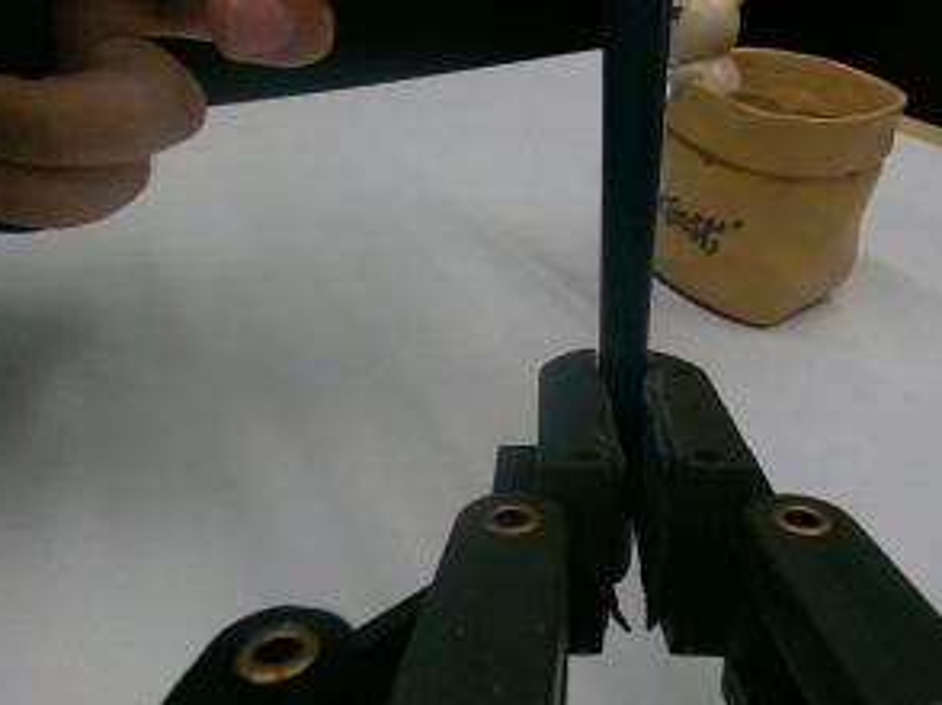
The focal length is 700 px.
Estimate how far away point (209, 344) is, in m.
0.237
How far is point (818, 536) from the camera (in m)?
0.068
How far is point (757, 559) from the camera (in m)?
0.067
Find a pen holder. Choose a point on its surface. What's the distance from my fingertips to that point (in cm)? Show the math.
Where the fingertips would meet: pixel (610, 438), depth ≈ 11.2 cm
Pen holder: pixel (780, 145), depth ≈ 21.5 cm
Forward = object depth - fingertip depth = 21.5 - 11.2 = 10.3 cm
Right of the fingertips ≈ 6.1 cm
Down from the fingertips ≈ -8.3 cm
Distance = sqrt(forward^2 + right^2 + down^2) = sqrt(10.3^2 + 6.1^2 + (-8.3)^2) = 14.6 cm
